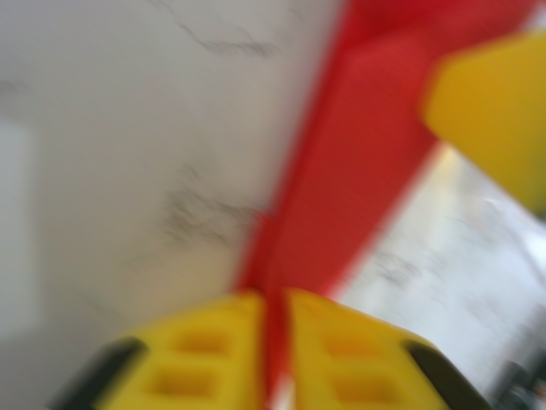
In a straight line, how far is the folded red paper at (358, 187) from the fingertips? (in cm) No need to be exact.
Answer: 4 cm.
